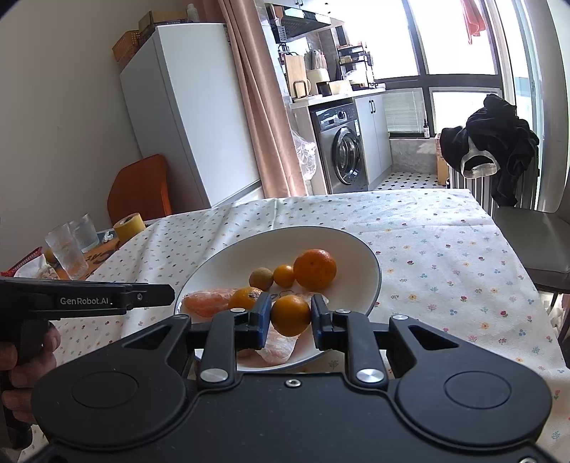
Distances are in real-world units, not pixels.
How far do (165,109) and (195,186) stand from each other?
1.209 feet

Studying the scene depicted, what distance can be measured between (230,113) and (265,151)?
25.7 cm

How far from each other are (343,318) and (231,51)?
1333mm

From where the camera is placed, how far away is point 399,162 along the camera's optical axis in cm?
259.7

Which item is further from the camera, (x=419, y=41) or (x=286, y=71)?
(x=419, y=41)

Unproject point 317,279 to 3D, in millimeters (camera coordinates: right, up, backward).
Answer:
(24, -43, -256)

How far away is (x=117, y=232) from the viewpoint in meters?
0.55

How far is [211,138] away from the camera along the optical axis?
3.432ft

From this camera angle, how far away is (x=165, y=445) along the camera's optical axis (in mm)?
33

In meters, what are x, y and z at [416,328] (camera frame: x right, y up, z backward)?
(0.042, -0.031, -0.079)

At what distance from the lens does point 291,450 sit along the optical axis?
0.04 metres

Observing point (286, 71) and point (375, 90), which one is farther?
point (375, 90)

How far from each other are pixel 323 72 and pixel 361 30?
956 mm

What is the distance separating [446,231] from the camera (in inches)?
11.97

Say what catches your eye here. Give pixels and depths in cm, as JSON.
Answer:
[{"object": "white bowl", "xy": [356, 245], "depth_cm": 27.1}, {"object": "orange", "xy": [290, 315], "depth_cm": 11.6}]

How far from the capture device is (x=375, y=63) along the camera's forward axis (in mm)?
2232

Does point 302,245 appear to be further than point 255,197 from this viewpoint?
No

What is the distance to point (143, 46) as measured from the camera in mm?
809
